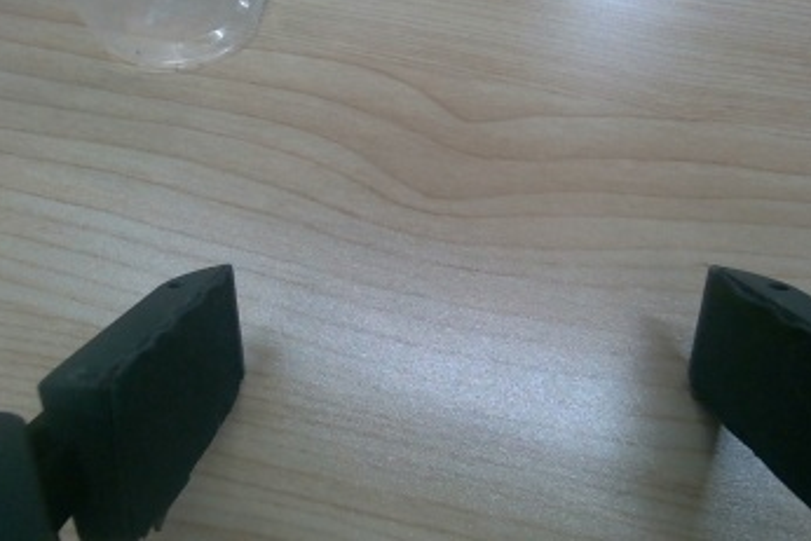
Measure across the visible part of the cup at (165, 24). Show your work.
Real size ≈ 4.5 cm
Endpoints: (87, 24), (256, 24)
Size in the image = 256 - 87 = 169 px
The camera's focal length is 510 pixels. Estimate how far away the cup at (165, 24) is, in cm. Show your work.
Depth = focal length · real size / size in the image = 510 · 4.5 / 169 = 13.6 cm
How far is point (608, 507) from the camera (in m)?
0.090
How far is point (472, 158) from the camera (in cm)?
12.4
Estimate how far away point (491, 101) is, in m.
0.133
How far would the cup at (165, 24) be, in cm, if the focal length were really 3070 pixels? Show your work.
Depth = focal length · real size / size in the image = 3070 · 4.5 / 169 = 81.7 cm
